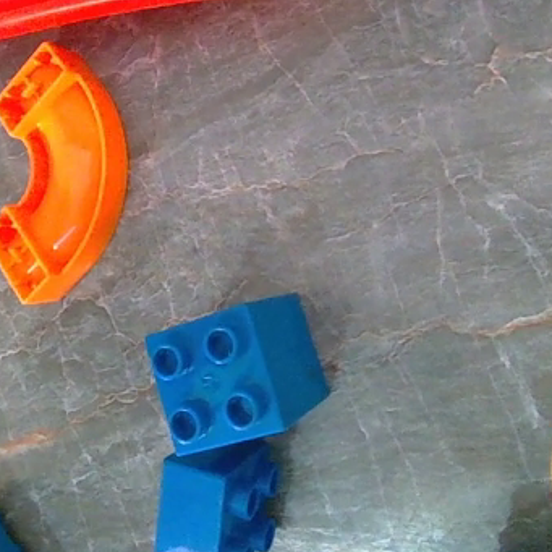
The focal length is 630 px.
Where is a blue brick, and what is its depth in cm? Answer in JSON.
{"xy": [237, 373], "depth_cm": 15.5}
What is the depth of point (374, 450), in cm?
17.8
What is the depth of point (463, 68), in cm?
17.4
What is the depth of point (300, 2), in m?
0.196
